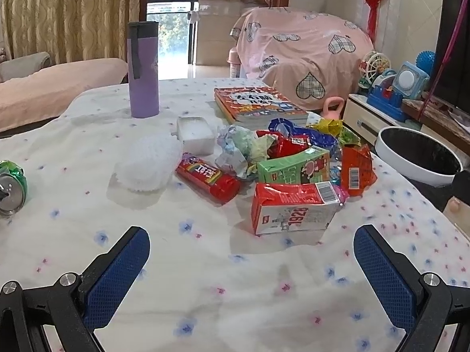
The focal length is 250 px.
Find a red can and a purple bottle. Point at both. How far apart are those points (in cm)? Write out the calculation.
Red can: pixel (193, 169), depth ≈ 30.1 cm
Purple bottle: pixel (142, 33), depth ≈ 38.6 cm
Difference in the image plane ≈ 27.5 cm
Depth difference = 38.6 - 30.1 = 8.5 cm
Total distance = sqrt(difference in the image plane^2 + depth difference^2) = sqrt(27.5^2 + 8.5^2) = 28.8 cm
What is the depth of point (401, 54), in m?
1.412
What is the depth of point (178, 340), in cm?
14.3
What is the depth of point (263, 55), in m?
1.727
